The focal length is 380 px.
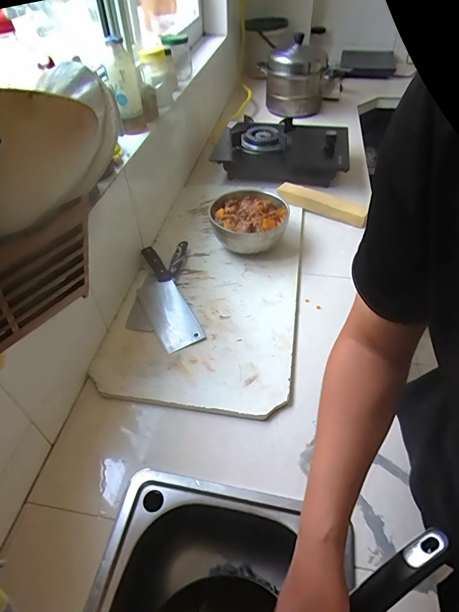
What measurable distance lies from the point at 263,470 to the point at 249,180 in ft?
3.080

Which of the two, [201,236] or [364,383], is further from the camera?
[201,236]

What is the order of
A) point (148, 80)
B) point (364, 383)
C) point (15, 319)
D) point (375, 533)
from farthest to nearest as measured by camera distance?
1. point (148, 80)
2. point (375, 533)
3. point (364, 383)
4. point (15, 319)

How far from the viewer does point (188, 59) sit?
1248 mm

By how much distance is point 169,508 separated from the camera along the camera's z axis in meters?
0.567

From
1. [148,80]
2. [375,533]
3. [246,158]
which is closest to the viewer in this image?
[375,533]

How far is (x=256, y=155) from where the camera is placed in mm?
1259

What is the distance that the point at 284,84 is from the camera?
5.361 ft

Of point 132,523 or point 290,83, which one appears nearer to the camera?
point 132,523

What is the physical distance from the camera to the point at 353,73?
74.63 inches

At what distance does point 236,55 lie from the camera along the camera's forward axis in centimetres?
185.9

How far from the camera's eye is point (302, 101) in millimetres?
1654

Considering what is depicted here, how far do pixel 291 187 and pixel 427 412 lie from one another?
2.691 feet

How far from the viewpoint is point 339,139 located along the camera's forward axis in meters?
1.245

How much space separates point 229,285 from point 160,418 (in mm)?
359

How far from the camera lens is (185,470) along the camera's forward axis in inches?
23.97

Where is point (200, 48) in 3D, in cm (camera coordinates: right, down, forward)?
(-11.1, -99.7, 145.5)

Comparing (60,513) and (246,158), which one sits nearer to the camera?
(60,513)

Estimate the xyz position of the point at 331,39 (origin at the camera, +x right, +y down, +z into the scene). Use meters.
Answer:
(0.568, -1.490, 2.099)

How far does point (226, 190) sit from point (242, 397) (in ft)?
2.540

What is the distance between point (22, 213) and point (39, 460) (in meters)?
0.539

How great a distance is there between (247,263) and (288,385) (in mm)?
366

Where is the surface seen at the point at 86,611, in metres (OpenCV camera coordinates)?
(-0.182, 0.388, 0.477)
